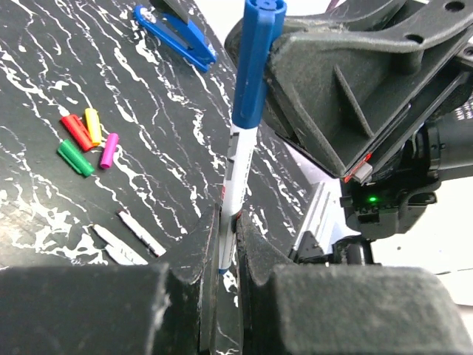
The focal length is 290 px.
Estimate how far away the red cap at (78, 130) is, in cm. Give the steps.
Real size ≈ 4.0 cm
Edges: (67, 116), (91, 147)
Apparent size = √((91 − 67)² + (147 − 116)²) = 39 px
Distance from the camera = focal length × real size / apparent size = 290 × 4.0 / 39 = 29.7 cm
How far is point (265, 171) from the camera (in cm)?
57.3
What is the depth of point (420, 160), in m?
0.227
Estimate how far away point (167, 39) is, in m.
0.478
